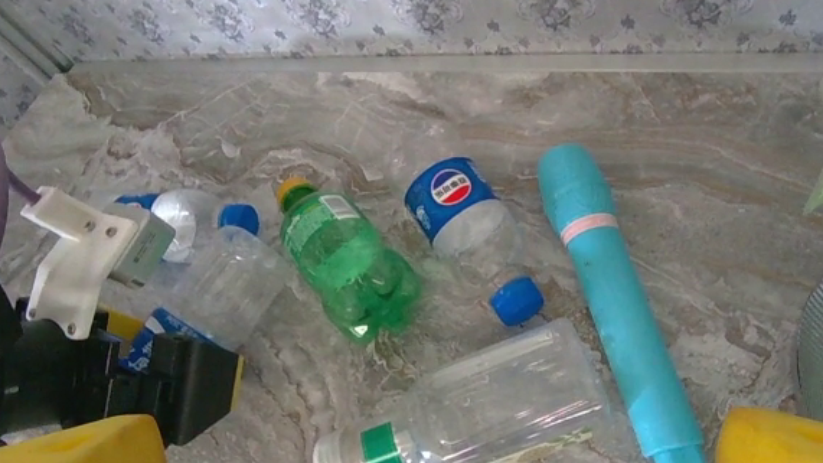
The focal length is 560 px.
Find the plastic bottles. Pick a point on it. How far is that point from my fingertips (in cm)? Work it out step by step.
Where the fingertips would meet: pixel (442, 440), depth ≈ 9.3 cm
Plastic bottles: pixel (345, 273), depth ≈ 35.2 cm
Ahead = object depth − fingertip depth = 35.2 − 9.3 = 25.9 cm
Right of the fingertips ≈ -5.8 cm
Down from the fingertips ≈ -0.7 cm
Total distance = √(ahead² + right² + down²) = √(25.9² + (-5.8)² + (-0.7)²) = 26.6 cm
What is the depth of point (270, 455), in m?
0.368
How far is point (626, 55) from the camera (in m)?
0.478
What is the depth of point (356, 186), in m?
0.470
